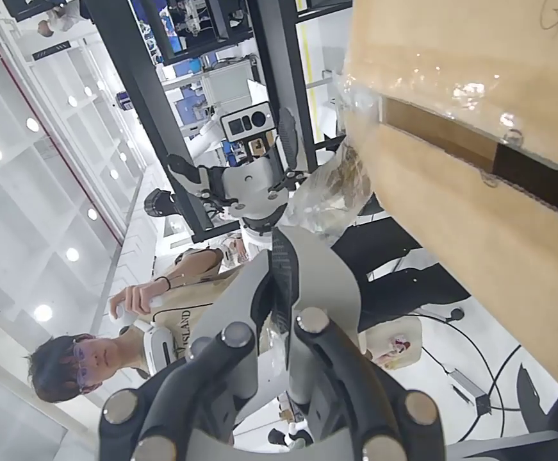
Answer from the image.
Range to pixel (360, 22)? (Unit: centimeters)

21.4

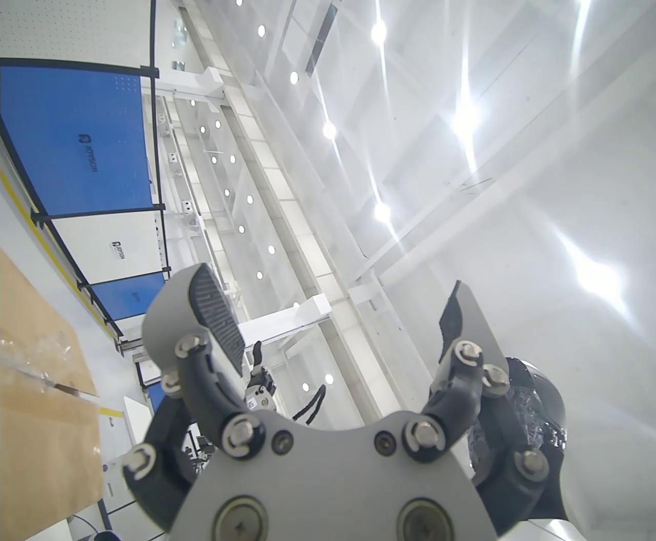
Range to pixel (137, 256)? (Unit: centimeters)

318.0

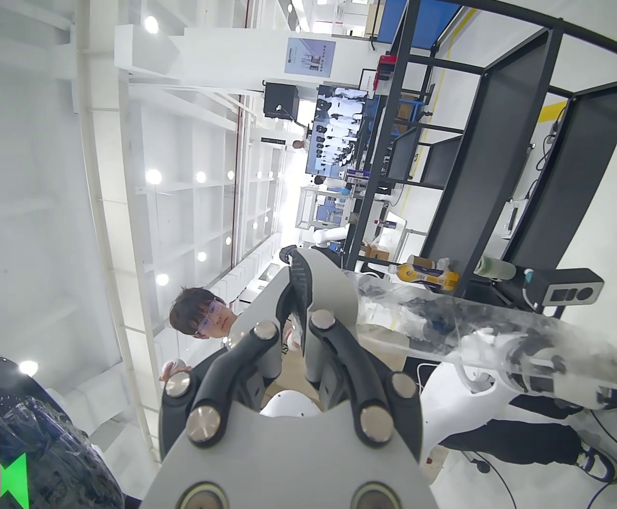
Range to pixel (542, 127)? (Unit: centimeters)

120.4

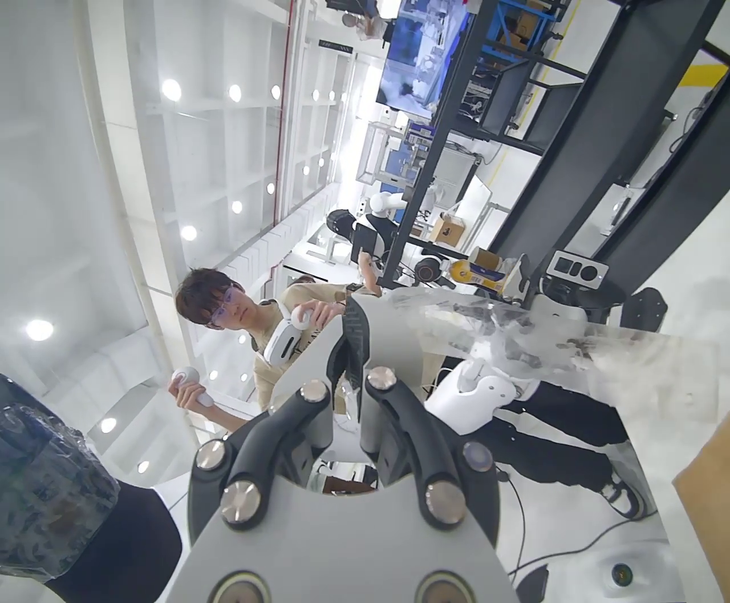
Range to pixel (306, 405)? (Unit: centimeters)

8.2

